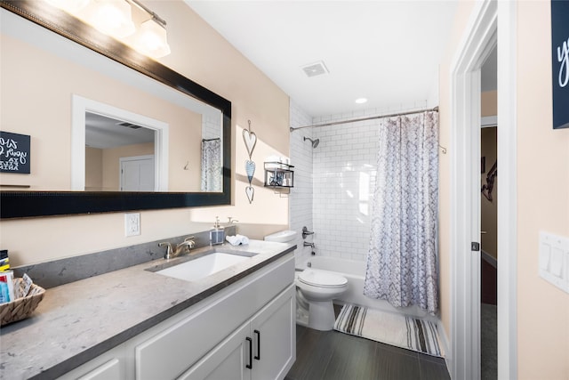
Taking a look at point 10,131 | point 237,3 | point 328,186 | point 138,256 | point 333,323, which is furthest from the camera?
point 328,186

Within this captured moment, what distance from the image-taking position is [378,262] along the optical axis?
2.51 meters

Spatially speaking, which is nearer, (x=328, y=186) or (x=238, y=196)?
(x=238, y=196)

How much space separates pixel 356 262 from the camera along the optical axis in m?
3.28

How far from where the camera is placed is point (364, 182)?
3.36m

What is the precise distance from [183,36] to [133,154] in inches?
33.8

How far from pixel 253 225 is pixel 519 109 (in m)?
1.88

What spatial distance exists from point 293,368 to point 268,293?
831mm

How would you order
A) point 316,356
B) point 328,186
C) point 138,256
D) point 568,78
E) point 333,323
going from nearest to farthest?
point 568,78 → point 138,256 → point 316,356 → point 333,323 → point 328,186

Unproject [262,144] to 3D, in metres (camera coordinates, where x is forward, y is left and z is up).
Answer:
(2.38, 0.22, 0.45)

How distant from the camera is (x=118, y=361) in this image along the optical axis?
2.12 feet

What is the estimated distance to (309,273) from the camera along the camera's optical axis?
2486 millimetres

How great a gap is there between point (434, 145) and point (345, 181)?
136 cm

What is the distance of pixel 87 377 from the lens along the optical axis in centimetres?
58

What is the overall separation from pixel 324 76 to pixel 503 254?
7.23 ft

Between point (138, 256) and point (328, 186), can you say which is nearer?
point (138, 256)

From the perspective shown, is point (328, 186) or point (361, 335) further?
point (328, 186)

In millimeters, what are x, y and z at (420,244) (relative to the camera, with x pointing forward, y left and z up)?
(2318, -1319, -527)

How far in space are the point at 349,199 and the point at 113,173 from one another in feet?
9.51

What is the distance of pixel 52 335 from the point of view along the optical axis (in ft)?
2.01

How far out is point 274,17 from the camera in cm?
166

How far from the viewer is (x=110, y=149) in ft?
3.82

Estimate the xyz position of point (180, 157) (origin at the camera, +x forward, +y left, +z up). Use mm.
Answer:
(1520, 666, 210)
